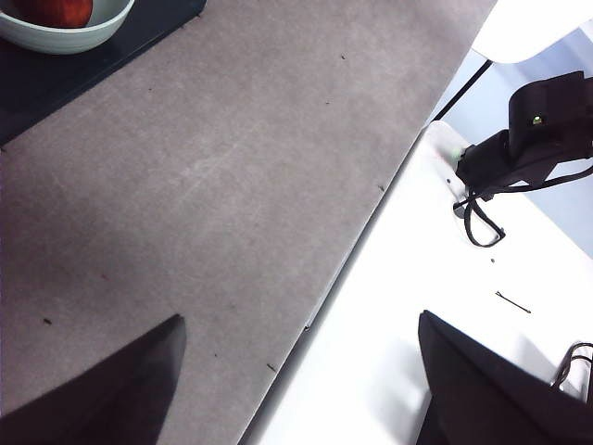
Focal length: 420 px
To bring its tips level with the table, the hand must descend 0.208 m.
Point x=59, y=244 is 0.000 m above the table.
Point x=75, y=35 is 0.048 m above the table.
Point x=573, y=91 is 0.157 m above the table.
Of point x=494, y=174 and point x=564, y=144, point x=564, y=144 is higher.
